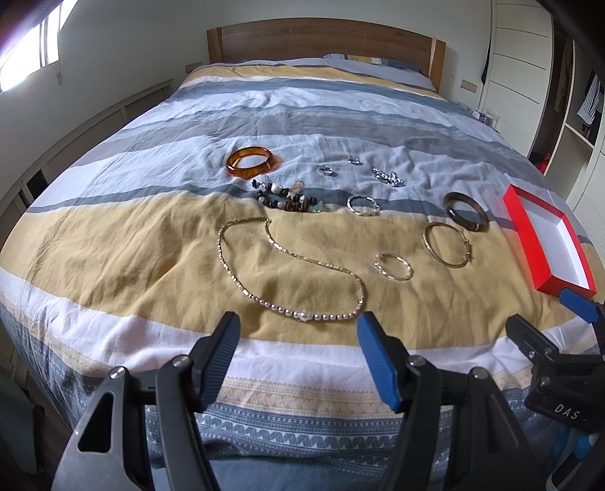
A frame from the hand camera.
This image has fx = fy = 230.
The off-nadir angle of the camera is 41 degrees.
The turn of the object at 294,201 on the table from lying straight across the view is 28 degrees.
